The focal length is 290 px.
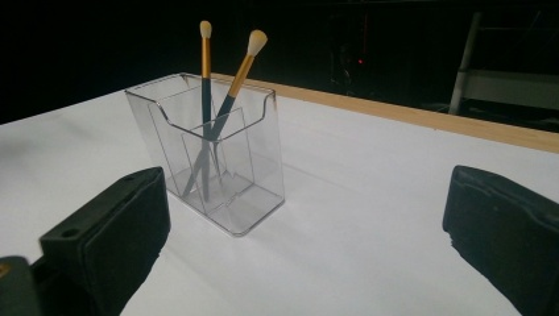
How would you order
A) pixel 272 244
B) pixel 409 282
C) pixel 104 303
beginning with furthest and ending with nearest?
pixel 272 244, pixel 409 282, pixel 104 303

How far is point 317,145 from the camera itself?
342mm

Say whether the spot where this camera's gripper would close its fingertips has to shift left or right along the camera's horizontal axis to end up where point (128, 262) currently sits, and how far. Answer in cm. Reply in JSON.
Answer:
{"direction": "left", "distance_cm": 4.5}

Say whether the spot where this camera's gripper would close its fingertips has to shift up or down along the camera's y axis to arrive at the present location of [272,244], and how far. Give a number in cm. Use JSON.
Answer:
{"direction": "down", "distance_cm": 5.9}

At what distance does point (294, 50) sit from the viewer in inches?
65.77

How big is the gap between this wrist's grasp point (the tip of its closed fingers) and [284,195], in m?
0.15

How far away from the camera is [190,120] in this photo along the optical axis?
25.8 cm

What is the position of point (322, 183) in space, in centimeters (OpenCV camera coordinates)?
(4.2, 2.5, 27.7)

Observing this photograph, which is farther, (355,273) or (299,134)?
(299,134)

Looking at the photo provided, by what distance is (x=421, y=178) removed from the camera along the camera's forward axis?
27.1 cm

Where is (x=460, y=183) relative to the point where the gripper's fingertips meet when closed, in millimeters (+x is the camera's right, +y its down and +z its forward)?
(42, 1, -32)

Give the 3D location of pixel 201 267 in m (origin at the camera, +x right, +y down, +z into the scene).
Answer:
(-0.056, 0.079, 0.204)

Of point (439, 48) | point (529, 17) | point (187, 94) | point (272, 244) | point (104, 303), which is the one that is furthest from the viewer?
point (439, 48)

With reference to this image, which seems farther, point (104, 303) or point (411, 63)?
point (411, 63)

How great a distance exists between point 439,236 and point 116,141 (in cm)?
40.1

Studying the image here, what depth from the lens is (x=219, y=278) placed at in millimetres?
196

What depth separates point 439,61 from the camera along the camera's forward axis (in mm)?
1575

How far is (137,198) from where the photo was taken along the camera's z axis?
72 mm

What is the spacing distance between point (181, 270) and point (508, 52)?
175.5cm

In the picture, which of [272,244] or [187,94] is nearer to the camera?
[272,244]

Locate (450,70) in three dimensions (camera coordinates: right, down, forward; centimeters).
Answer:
(92.2, -47.1, 153.2)

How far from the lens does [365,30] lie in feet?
6.41

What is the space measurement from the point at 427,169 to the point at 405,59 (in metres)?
1.54

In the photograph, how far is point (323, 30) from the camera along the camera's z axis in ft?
5.20

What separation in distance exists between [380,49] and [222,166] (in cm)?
190.5

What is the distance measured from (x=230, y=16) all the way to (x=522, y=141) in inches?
46.04

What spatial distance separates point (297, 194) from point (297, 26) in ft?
5.07
